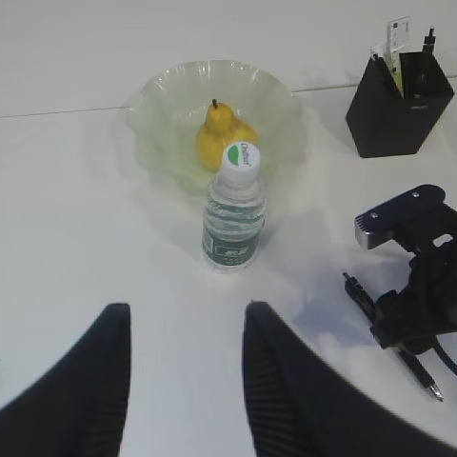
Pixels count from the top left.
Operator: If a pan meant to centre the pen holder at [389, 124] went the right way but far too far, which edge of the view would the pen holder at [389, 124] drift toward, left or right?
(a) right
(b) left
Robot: b
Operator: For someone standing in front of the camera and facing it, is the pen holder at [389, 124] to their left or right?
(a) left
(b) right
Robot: a
